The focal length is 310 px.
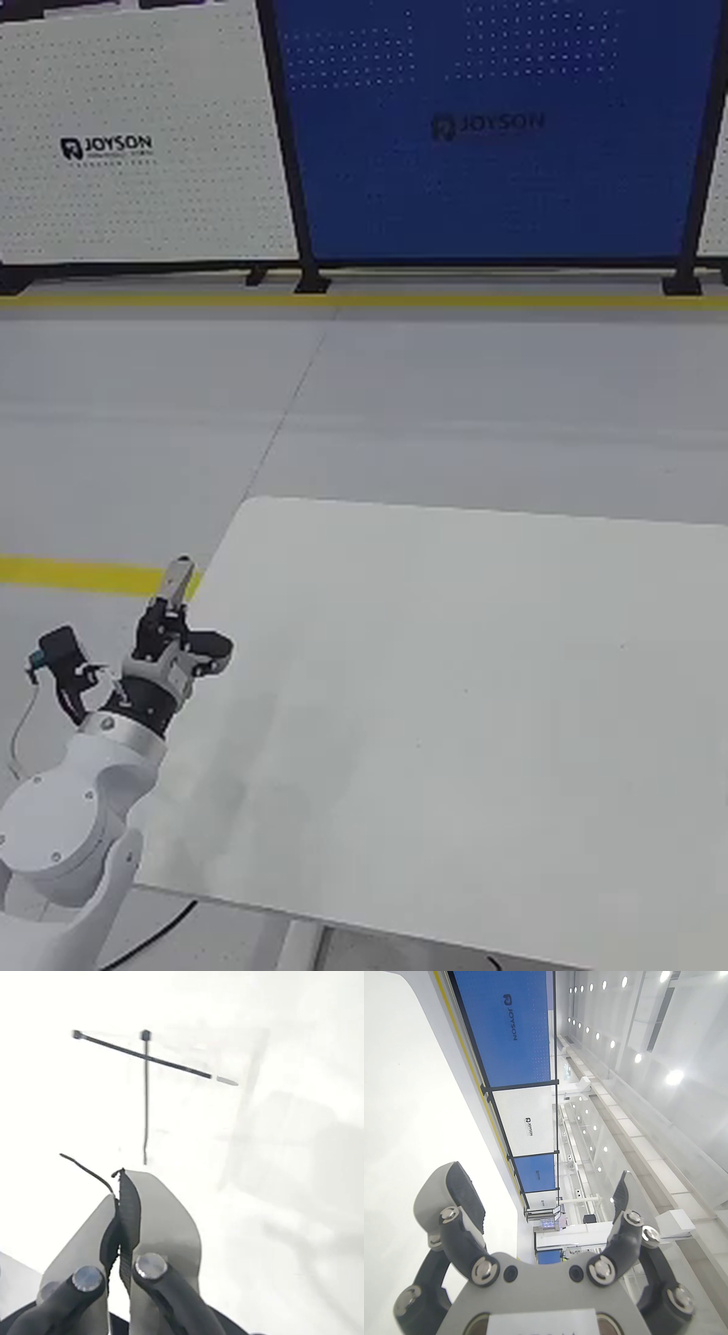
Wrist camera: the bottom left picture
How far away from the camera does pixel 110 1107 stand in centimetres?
24.4

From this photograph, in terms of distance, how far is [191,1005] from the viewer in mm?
191

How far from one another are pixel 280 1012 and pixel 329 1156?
0.08m

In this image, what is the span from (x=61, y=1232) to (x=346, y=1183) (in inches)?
11.25

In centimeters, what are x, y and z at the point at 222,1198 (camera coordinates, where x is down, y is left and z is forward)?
(3.2, -2.5, 20.5)

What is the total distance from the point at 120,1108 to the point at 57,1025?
0.303 ft

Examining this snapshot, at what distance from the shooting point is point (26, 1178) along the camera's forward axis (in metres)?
0.34

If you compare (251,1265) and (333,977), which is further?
(251,1265)

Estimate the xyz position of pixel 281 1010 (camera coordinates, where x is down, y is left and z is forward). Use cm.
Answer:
(-6.8, -4.7, 16.7)

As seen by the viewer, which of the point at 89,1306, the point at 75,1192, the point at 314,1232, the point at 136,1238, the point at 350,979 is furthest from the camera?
the point at 75,1192

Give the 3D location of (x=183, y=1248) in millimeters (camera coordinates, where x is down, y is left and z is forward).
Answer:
(31, 0, 95)

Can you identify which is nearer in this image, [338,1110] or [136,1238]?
[136,1238]

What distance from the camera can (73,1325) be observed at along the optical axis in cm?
6.9

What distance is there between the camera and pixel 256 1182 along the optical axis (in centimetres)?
19.0

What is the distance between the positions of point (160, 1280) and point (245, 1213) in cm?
12.8

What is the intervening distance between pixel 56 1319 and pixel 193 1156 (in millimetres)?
155

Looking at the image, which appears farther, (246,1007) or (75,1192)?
(75,1192)

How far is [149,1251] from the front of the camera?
92mm

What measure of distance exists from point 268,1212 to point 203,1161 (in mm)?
52

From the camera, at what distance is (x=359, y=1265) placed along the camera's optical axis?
0.17 metres

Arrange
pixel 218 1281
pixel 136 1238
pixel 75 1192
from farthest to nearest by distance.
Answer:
pixel 75 1192, pixel 218 1281, pixel 136 1238

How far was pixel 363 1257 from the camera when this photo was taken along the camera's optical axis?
0.545 ft

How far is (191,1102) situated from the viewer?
204 millimetres
